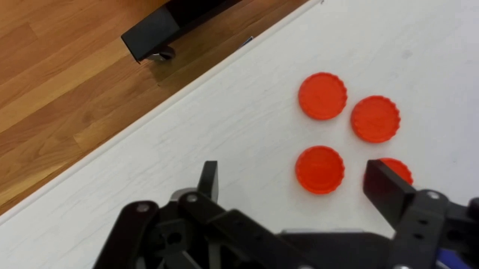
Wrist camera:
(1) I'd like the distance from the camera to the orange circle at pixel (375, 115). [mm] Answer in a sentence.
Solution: The orange circle at pixel (375, 115) is at a depth of 181 mm.
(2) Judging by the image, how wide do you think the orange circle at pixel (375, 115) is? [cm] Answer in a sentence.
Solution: A gripper closing on the orange circle at pixel (375, 115) needs an opening of about 3.3 cm.
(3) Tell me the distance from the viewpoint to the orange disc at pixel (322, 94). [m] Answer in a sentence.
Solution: Relative to the camera, the orange disc at pixel (322, 94) sits at a depth of 0.179 m.
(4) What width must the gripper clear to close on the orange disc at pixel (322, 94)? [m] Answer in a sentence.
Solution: From the image, the width of the orange disc at pixel (322, 94) is estimated at 0.031 m.
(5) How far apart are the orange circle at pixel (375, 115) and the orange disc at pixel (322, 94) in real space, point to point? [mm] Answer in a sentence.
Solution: The vector from the orange circle at pixel (375, 115) to the orange disc at pixel (322, 94) has a length of 38 mm.
